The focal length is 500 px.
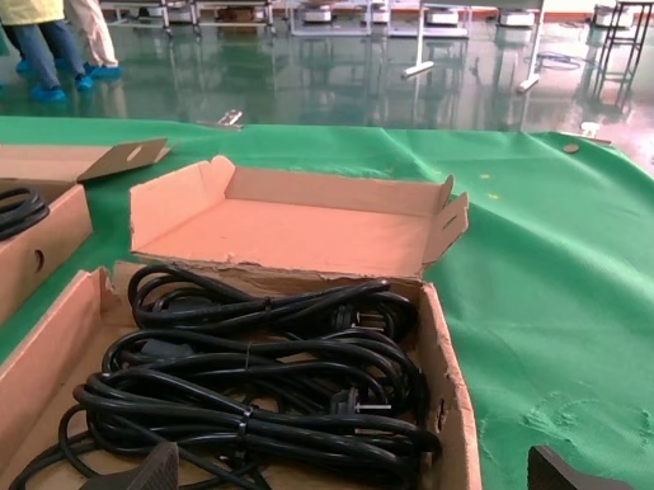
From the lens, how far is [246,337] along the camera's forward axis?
13.12 inches

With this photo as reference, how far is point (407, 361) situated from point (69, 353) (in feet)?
0.713

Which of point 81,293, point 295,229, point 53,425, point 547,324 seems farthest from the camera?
point 295,229

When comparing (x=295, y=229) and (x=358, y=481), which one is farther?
(x=295, y=229)

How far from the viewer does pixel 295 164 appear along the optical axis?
623 mm

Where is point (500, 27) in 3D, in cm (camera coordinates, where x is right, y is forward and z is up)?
(179.0, 508.4, 224.1)

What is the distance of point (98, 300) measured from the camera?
36.0cm

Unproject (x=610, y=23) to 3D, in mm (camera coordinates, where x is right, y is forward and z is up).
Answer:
(2577, 4461, 2019)

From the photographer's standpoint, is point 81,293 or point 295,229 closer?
point 81,293

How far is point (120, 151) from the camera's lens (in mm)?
499

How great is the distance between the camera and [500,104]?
326.4 cm

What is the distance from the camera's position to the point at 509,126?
9.620 feet

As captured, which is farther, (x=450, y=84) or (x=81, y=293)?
(x=450, y=84)

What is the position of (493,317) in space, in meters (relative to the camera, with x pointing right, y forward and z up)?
(0.125, 0.369, -0.055)

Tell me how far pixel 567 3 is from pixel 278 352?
18.398 feet

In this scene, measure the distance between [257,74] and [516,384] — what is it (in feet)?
13.074

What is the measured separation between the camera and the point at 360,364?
29.2cm

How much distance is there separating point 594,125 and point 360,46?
2.437 meters

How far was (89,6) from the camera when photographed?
12.234 feet

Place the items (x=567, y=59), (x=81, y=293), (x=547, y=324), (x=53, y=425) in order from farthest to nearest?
1. (x=567, y=59)
2. (x=547, y=324)
3. (x=81, y=293)
4. (x=53, y=425)

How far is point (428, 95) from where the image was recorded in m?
3.441

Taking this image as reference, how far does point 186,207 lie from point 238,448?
0.893 feet

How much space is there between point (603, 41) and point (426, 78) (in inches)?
80.81
